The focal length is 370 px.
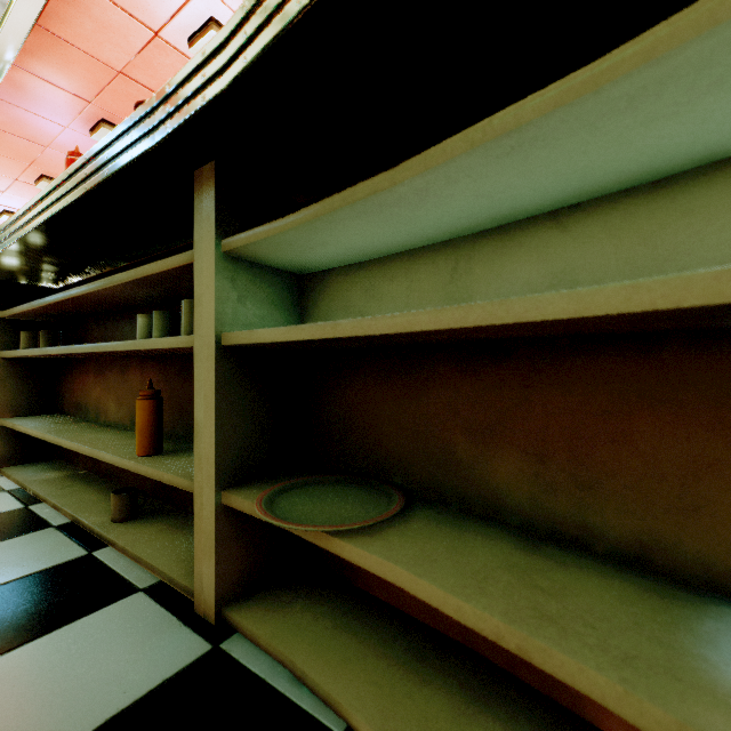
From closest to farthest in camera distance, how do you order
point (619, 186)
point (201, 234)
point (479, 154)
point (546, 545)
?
point (479, 154)
point (619, 186)
point (546, 545)
point (201, 234)

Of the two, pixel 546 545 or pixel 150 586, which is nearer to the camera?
pixel 546 545

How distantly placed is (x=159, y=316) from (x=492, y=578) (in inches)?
45.8

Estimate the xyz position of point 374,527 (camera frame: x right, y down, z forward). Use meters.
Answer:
(0.02, 0.29, 0.65)

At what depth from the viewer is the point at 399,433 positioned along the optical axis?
83 centimetres

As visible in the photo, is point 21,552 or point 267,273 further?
point 21,552

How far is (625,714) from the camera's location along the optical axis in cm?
33

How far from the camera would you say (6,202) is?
19.5 ft

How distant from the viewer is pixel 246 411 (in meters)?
0.89

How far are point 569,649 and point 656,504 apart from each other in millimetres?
261

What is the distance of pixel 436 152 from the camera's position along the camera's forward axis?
47 centimetres

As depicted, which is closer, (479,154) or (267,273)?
(479,154)

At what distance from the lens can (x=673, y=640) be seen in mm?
383

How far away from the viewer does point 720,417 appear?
46 centimetres

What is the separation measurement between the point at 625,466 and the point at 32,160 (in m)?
6.85

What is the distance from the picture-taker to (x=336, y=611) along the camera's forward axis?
0.83 metres

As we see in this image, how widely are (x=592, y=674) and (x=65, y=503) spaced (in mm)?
1838

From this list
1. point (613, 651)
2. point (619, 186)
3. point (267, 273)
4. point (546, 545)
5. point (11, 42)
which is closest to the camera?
point (613, 651)

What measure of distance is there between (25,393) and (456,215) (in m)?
2.56

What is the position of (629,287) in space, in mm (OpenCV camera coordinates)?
(234, -69, 323)

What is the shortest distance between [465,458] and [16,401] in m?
2.51

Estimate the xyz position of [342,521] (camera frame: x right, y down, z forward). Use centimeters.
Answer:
(-4, 28, 65)

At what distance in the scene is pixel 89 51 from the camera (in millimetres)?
3078
